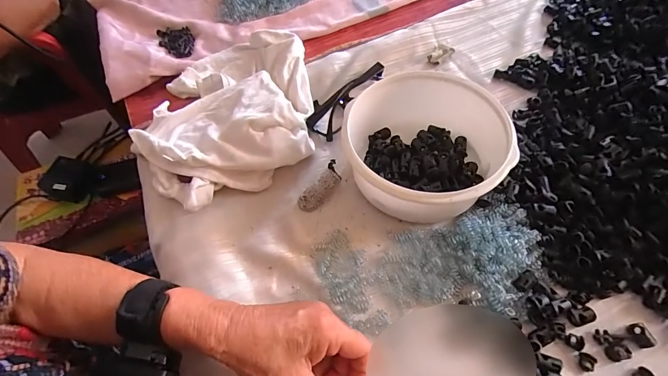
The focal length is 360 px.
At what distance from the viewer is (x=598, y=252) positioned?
331 millimetres

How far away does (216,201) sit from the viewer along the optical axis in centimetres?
40.7

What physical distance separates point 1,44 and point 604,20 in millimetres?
878

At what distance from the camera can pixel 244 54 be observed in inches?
21.89

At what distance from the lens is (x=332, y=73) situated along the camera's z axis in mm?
504

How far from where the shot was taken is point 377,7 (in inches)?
23.60

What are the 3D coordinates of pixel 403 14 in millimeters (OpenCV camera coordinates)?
(113, -284, 588)

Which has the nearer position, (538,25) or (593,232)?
(593,232)

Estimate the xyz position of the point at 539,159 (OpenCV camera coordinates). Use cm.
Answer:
(21.8, -3.1, 39.0)

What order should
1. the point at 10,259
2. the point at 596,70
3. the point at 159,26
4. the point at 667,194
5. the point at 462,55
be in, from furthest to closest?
the point at 159,26 > the point at 462,55 > the point at 596,70 > the point at 667,194 > the point at 10,259

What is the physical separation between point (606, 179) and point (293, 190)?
314 millimetres

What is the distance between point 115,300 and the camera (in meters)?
0.27

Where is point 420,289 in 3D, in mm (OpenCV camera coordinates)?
(80, 94, 336)

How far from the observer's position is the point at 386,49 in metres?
0.51

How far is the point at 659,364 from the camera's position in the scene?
30.2cm

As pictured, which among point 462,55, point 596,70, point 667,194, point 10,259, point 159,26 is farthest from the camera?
point 159,26

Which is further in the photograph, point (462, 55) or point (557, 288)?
point (462, 55)

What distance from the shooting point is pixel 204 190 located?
39.3cm

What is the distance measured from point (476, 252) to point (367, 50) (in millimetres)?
320

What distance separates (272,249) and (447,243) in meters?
0.18

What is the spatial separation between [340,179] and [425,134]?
0.375 ft

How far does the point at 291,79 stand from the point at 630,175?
15.54 inches
